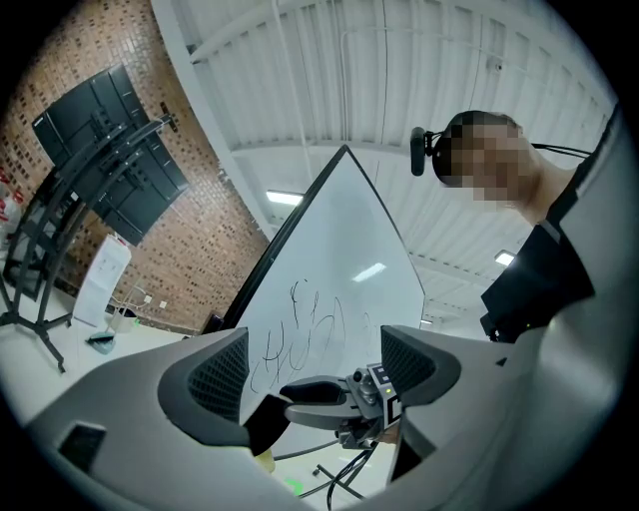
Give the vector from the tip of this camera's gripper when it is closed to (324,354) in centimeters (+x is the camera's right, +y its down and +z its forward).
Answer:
(0.7, 17.5, 19.1)

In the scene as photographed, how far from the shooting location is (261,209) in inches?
115.05

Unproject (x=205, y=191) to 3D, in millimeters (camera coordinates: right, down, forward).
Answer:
(-1580, -876, 1729)

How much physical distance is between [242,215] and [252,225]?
330 millimetres

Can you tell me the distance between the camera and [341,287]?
13.99 inches

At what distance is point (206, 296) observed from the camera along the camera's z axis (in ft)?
7.008

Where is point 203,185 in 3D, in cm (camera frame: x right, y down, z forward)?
(-157.6, -94.1, 166.6)

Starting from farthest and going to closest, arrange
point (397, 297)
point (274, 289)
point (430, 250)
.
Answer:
point (430, 250) → point (397, 297) → point (274, 289)

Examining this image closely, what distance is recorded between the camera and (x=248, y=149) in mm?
1769

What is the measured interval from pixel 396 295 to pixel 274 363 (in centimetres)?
56.4

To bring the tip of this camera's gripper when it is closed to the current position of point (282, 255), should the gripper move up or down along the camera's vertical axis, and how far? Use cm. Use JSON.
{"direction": "up", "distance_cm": 4.9}

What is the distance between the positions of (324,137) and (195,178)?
5.622ft

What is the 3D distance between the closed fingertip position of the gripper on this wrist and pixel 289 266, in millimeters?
169

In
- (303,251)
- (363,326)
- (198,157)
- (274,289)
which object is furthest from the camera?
(198,157)

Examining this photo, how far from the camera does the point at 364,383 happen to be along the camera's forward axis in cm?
18.5

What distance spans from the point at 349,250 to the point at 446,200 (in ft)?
6.177

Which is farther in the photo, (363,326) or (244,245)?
(244,245)

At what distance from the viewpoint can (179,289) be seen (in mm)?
1655

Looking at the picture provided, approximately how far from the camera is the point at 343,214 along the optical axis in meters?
0.387

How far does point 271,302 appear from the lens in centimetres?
23.7

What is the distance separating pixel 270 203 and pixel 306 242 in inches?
111.31

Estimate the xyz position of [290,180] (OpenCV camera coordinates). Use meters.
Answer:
(-0.422, -1.103, 2.106)

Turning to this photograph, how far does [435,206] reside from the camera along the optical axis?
155.7 centimetres

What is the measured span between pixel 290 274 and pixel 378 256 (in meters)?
0.352

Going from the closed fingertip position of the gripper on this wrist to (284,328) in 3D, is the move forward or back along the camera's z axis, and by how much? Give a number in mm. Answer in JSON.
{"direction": "forward", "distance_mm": 136}

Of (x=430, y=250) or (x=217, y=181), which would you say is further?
(x=430, y=250)
